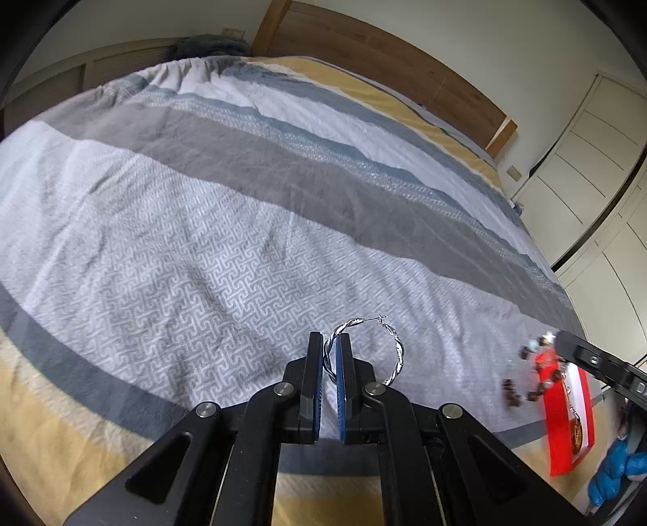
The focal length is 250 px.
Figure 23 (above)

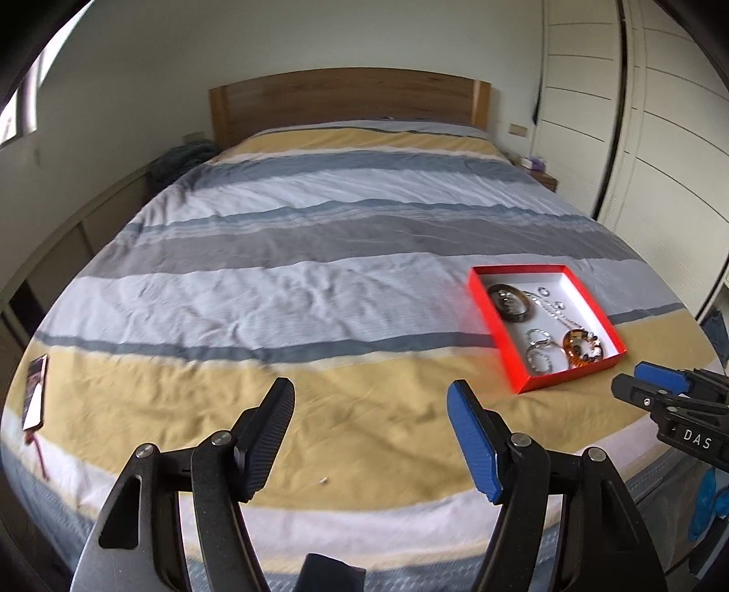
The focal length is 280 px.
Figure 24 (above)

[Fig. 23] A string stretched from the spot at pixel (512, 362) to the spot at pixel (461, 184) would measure 24 inches.
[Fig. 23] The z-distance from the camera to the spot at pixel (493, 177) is 45 inches.
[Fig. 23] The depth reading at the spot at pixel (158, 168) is 7 inches.
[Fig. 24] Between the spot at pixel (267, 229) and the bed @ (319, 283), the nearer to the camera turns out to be the bed @ (319, 283).
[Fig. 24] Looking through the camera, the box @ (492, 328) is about 14 inches away.
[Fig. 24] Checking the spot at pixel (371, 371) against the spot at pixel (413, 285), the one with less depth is the spot at pixel (371, 371).
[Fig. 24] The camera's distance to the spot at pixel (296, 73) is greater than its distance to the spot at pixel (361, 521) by 41 inches.
